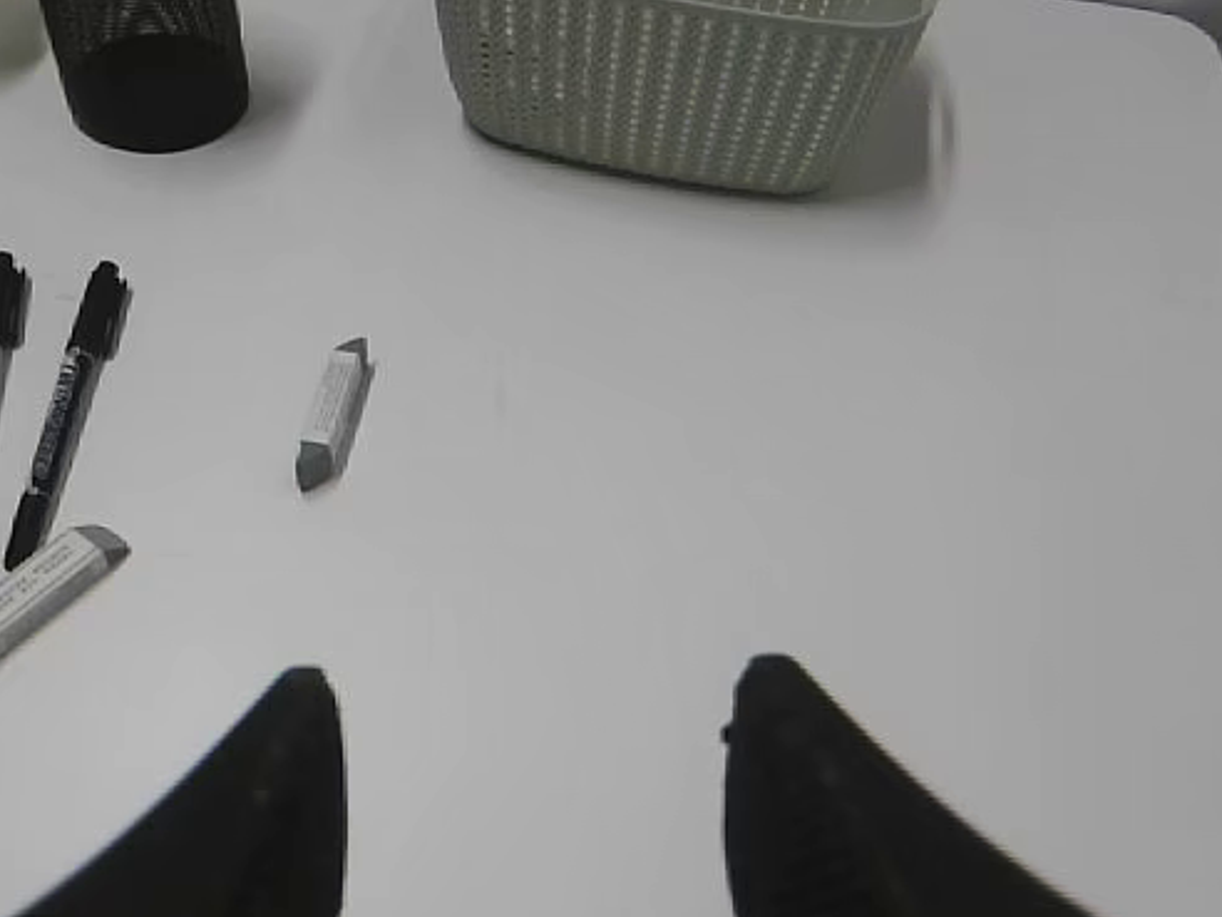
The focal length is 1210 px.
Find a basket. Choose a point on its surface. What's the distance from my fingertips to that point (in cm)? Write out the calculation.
Where the fingertips would meet: pixel (545, 761), depth: about 12.1 cm
Basket: pixel (736, 73), depth: about 46.2 cm
Ahead = object depth - fingertip depth = 46.2 - 12.1 = 34.1 cm
Right of the fingertips: about 6.9 cm
Down from the fingertips: about -18.9 cm
Distance = sqrt(ahead^2 + right^2 + down^2) = sqrt(34.1^2 + 6.9^2 + (-18.9)^2) = 39.6 cm
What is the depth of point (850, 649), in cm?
38.1
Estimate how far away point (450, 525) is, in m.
0.399
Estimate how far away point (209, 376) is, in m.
0.430
